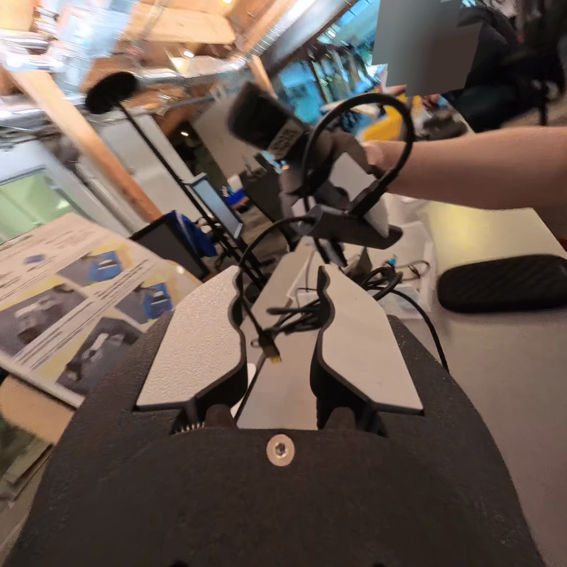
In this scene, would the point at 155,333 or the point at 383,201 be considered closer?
the point at 155,333

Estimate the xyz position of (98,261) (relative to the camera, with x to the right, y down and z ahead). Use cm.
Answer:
(-36.1, -4.2, 46.5)

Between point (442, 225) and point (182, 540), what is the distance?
0.789 meters

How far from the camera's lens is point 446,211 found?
2.253 ft

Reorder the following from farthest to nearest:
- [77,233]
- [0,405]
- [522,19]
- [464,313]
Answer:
[522,19]
[77,233]
[464,313]
[0,405]

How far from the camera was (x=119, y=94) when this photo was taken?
1655 millimetres

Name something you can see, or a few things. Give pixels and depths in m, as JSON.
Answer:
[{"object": "grey table", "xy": [490, 383], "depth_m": 0.329}, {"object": "printed sheet", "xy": [76, 291], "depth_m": 0.418}, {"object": "hub", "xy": [343, 228], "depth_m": 0.198}]

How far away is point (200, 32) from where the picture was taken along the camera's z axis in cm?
418.1

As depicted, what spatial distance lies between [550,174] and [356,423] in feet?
1.283

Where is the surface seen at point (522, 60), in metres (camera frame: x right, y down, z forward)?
(1.320, -1.232, 1.316)

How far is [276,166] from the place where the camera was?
4088 mm

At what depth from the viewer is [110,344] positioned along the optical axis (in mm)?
405

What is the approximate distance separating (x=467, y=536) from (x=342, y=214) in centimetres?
17.8

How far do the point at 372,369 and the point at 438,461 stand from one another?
0.96 inches

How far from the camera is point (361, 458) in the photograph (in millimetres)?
48

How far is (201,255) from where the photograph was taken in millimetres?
3374

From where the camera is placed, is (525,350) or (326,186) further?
(525,350)

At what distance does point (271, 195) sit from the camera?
1.588 meters
